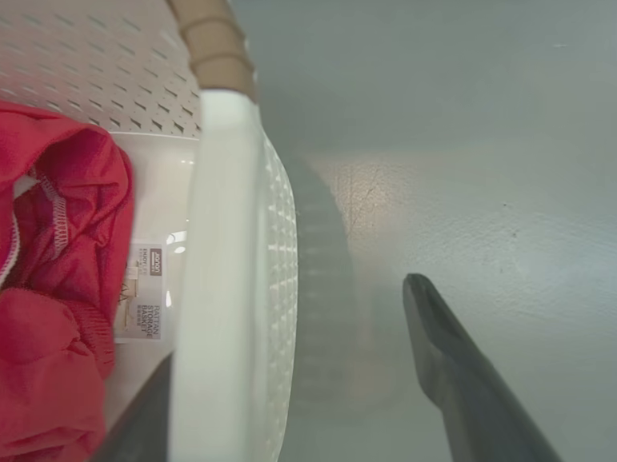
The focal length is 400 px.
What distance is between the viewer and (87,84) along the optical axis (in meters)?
0.180

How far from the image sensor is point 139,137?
0.214m

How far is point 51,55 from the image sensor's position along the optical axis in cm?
16.4

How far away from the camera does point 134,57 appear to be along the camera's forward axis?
6.37 inches

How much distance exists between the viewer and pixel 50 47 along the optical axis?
0.160 meters

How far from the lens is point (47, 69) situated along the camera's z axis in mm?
172

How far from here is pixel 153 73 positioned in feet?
0.553
